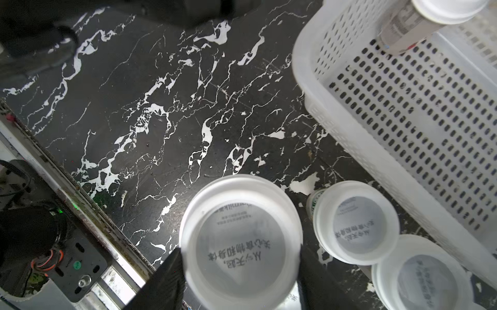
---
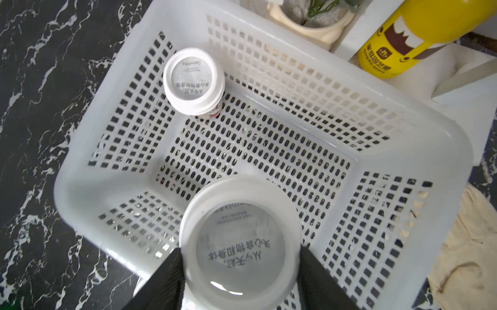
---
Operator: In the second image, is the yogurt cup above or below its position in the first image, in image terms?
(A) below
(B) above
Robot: B
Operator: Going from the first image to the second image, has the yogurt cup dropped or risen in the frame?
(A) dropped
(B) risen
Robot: B
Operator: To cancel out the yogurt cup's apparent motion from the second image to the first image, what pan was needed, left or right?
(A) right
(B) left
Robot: A
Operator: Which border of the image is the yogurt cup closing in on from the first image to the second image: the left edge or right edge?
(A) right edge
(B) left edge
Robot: B
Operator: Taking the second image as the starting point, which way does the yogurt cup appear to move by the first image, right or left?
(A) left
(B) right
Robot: B
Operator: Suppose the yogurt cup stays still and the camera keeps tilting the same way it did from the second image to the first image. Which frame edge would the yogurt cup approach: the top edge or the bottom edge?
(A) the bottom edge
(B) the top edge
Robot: A
